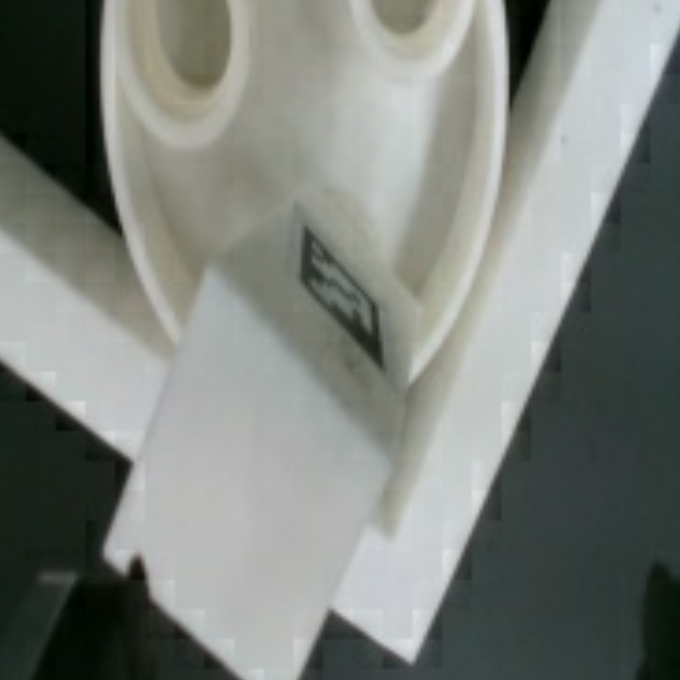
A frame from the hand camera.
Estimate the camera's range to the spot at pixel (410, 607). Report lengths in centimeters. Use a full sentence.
In this image, the depth of the spot at pixel (410, 607) is roughly 18.4 centimeters.
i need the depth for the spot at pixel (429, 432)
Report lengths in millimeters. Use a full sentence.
Looking through the camera, the spot at pixel (429, 432) is about 173 millimeters away.
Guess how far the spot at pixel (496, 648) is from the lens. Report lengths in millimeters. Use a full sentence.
The depth of the spot at pixel (496, 648) is 225 millimeters.
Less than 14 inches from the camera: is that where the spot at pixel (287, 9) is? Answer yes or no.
Yes
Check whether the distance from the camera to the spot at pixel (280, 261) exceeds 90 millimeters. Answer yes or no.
Yes
